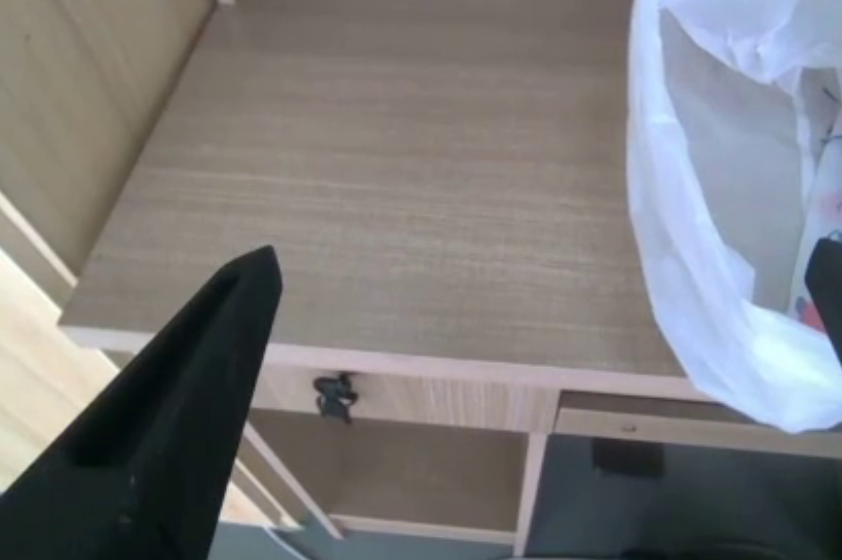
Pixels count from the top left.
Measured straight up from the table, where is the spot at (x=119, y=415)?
27.2cm
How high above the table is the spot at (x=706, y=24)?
4.4cm
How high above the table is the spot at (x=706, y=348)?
5.3cm
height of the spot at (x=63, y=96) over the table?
6.4cm
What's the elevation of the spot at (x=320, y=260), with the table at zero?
0.0cm
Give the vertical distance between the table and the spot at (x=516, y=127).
0.0cm
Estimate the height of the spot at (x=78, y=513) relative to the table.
28.0cm
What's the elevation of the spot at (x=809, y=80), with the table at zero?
1.9cm
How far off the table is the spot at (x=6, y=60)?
10.6cm
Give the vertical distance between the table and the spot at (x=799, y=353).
8.1cm
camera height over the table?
35.6cm
